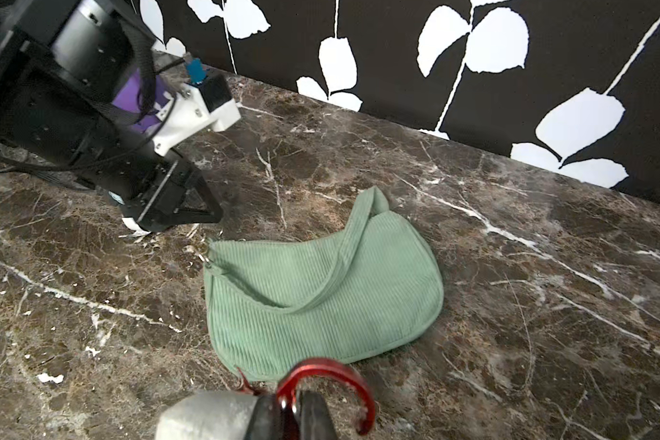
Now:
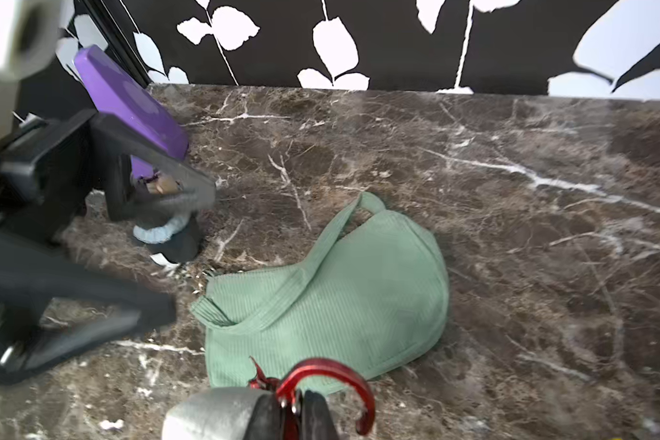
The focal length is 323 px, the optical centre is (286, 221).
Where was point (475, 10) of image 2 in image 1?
[466, 68]
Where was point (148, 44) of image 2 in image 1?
[152, 8]
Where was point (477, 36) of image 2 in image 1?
[463, 91]
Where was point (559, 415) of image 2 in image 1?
[474, 427]
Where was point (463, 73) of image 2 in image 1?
[445, 119]
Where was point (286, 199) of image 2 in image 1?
[266, 193]
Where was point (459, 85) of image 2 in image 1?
[439, 130]
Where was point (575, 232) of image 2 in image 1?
[511, 278]
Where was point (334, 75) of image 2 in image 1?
[331, 90]
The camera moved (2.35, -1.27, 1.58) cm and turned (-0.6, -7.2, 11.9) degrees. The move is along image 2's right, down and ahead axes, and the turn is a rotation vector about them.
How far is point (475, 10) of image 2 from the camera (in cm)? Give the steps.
In image 1: (466, 68)
Lens distortion: small, but non-square pixels can throw off triangulation
Depth ≈ 40.6 cm
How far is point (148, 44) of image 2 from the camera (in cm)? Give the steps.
In image 1: (152, 8)
Lens distortion: small, but non-square pixels can throw off triangulation
Depth ≈ 74.0 cm
